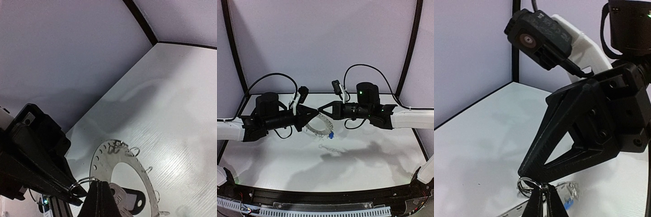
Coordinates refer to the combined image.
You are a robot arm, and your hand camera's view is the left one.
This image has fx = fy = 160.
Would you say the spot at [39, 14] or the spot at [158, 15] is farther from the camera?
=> the spot at [158, 15]
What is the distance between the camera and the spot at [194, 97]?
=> 0.386 meters
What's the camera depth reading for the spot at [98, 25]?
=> 0.616 meters
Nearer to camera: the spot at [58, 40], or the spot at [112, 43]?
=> the spot at [58, 40]
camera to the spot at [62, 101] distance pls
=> 0.657 meters
